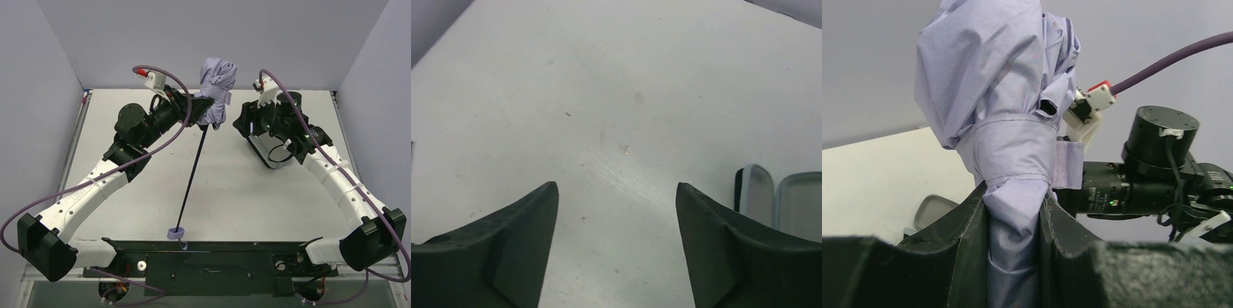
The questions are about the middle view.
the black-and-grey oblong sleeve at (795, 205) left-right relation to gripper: right
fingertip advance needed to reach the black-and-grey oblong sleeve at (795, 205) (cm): 10.1
